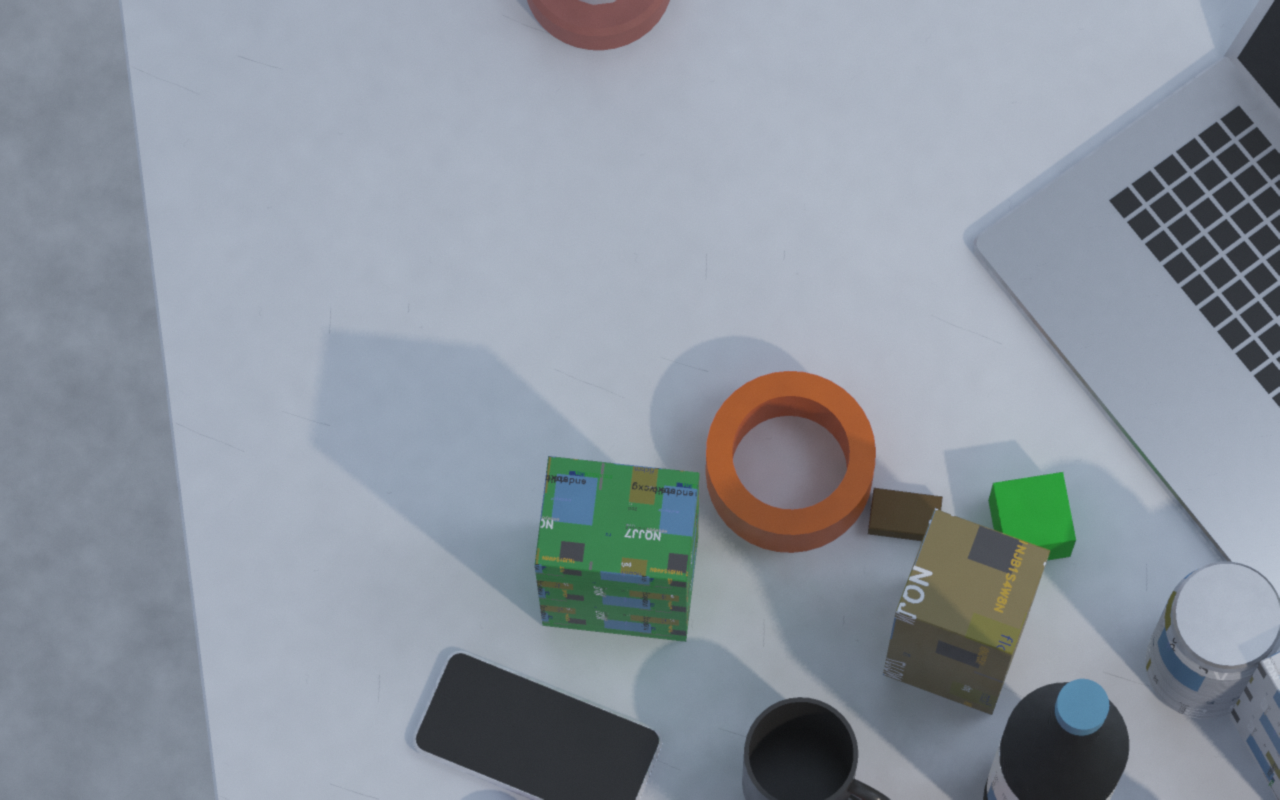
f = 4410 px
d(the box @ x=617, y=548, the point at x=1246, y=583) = 39 cm.
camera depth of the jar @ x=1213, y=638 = 272 cm.
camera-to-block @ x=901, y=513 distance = 287 cm.
